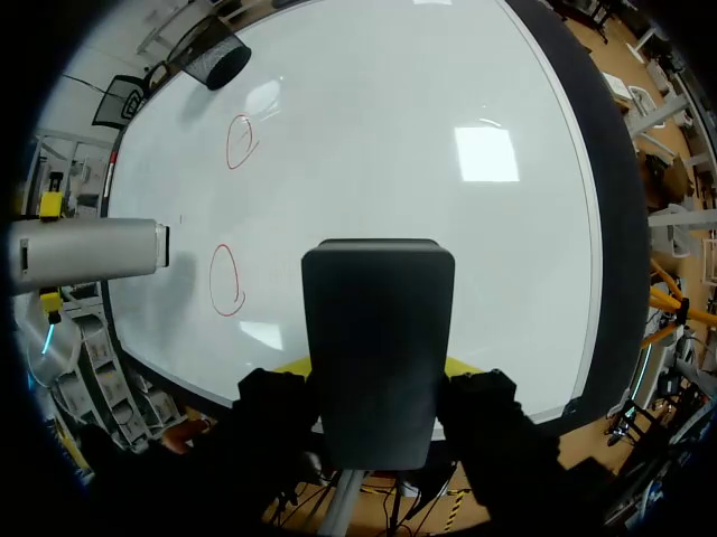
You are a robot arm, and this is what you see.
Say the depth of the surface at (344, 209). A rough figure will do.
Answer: 18 centimeters.
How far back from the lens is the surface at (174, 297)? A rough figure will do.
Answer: 23 centimeters.
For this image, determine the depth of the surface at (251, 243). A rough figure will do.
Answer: 20 centimeters.
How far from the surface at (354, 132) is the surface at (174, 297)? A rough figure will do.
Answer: 30 centimeters.
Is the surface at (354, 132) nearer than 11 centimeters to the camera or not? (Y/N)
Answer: N.
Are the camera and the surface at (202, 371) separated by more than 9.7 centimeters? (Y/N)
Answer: Y.
